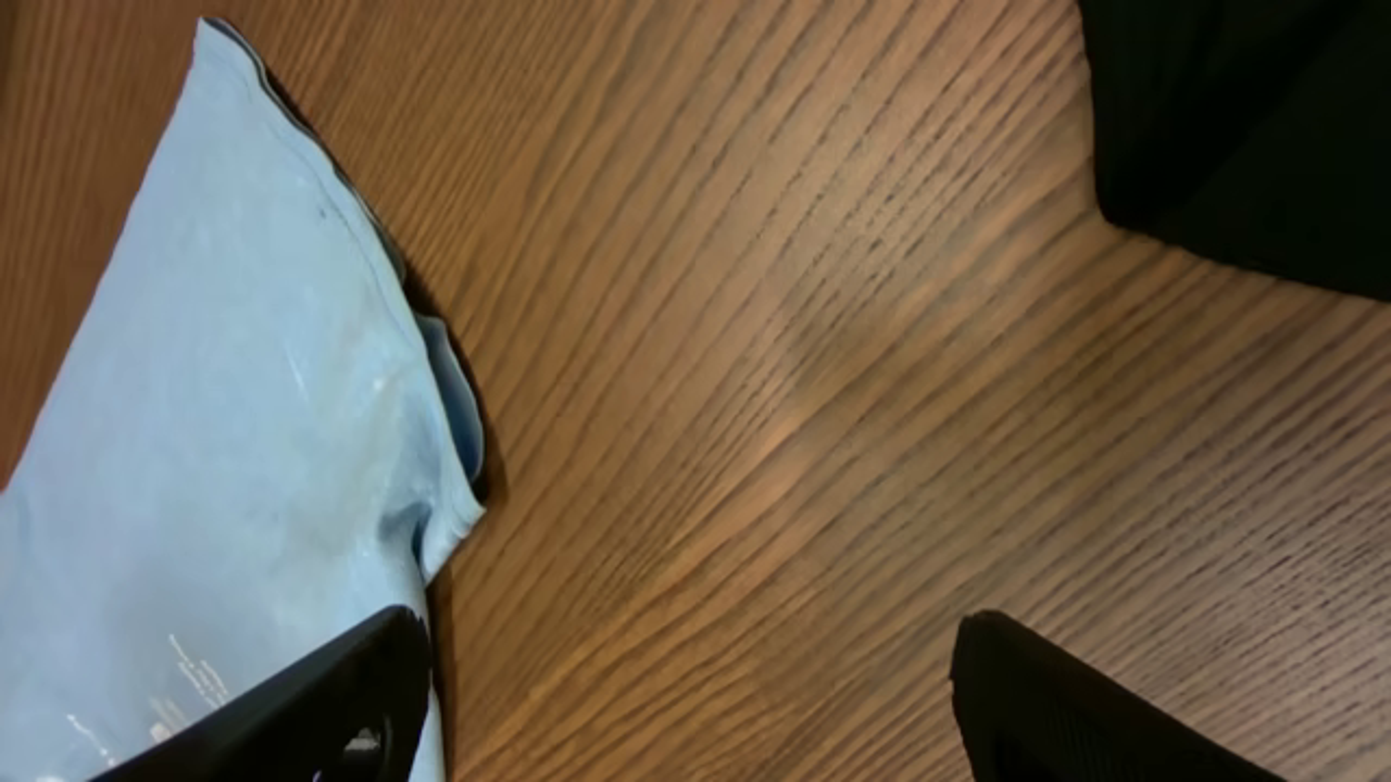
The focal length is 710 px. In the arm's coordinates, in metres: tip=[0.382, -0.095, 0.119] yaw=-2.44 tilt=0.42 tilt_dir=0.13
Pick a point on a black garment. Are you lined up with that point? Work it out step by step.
Black garment: pixel (1239, 83)
Where the gripper would land: (839, 422)
Offset right in the image: about 0.086 m
Offset up in the image: about 0.087 m
Image right, in the arm's axes = (cos(yaw), sin(yaw)) = (cos(-2.44), sin(-2.44)) = (-0.764, -0.645)
Image up, in the arm's axes = (-sin(yaw), cos(yaw)) = (0.645, -0.764)
Move = offset right * image right + offset up * image up = 0.086 * (-0.764, -0.645) + 0.087 * (0.645, -0.764) = (-0.010, -0.122) m
Goal = tip + move = (0.382, -0.095) + (-0.010, -0.122) = (0.372, -0.217) m
Length of the move = sqrt((-0.010)^2 + (-0.122)^2) = 0.122 m
Lined up (within 0.02 m)? 0.122 >= 0.02, so no
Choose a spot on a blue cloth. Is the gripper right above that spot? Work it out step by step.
Blue cloth: pixel (240, 481)
Where the gripper would land: (839, 422)
Offset right in the image: about -0.269 m
Offset up in the image: about -0.055 m
Image right, in the arm's axes = (cos(yaw), sin(yaw)) = (cos(-2.44), sin(-2.44)) = (-0.764, -0.645)
Image up, in the arm's axes = (-sin(yaw), cos(yaw)) = (0.645, -0.764)
Move = offset right * image right + offset up * image up = -0.269 * (-0.764, -0.645) + (-0.055) * (0.645, -0.764) = (0.170, 0.216) m
Goal = tip + move = (0.382, -0.095) + (0.170, 0.216) = (0.552, 0.121) m
Length of the move = sqrt(0.170^2 + 0.216^2) = 0.275 m
Lined up (within 0.02 m)? 0.275 >= 0.02, so no
